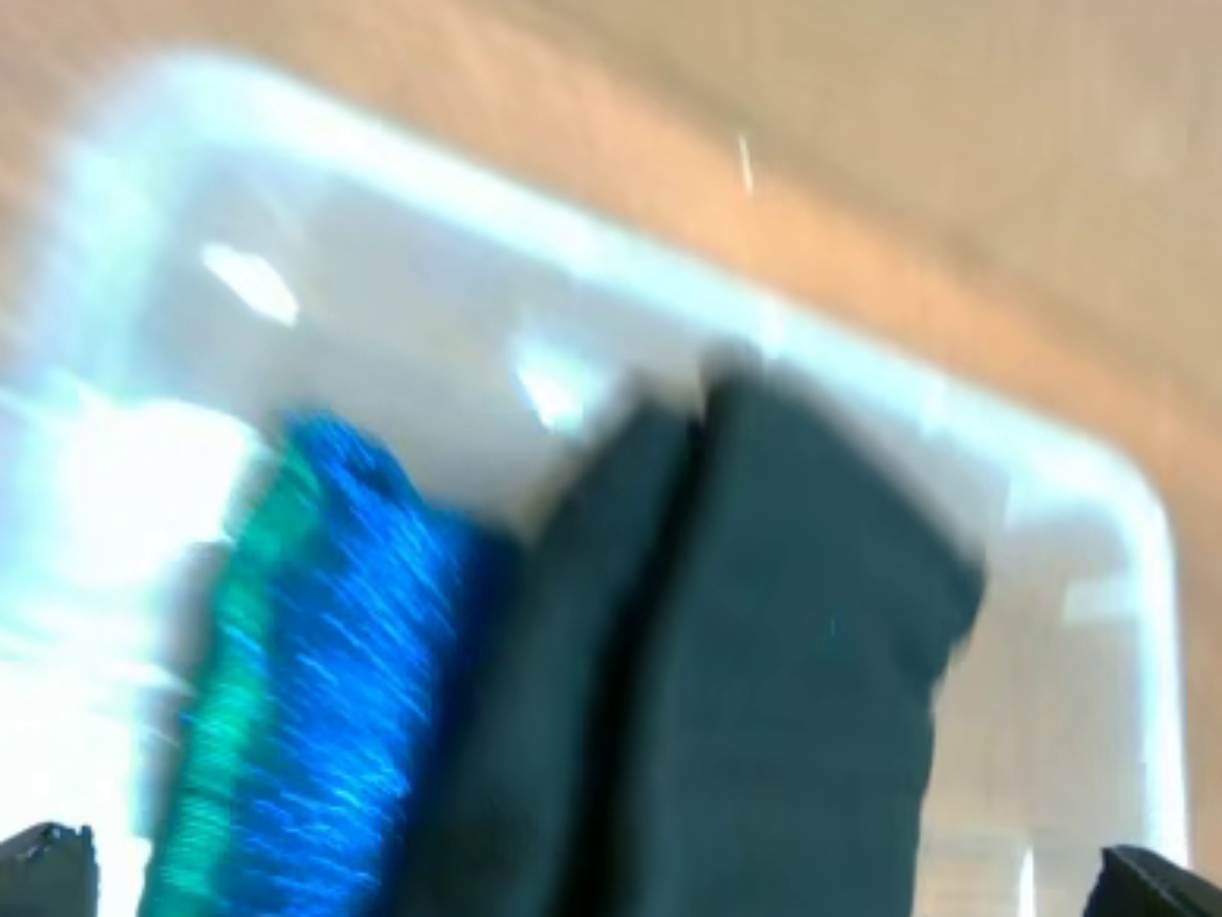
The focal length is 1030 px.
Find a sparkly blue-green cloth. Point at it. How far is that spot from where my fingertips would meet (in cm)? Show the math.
Where the fingertips would meet: pixel (577, 888), depth: about 9.5 cm
Sparkly blue-green cloth: pixel (363, 571), depth: about 27.1 cm
Forward = object depth - fingertip depth = 27.1 - 9.5 = 17.6 cm
Right of the fingertips: about -5.8 cm
Down from the fingertips: about -2.2 cm
Straight-line distance = sqrt(forward^2 + right^2 + down^2) = sqrt(17.6^2 + (-5.8)^2 + (-2.2)^2) = 18.7 cm
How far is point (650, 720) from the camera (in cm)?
27.9
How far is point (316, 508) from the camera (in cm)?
27.4
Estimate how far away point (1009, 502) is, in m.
0.29
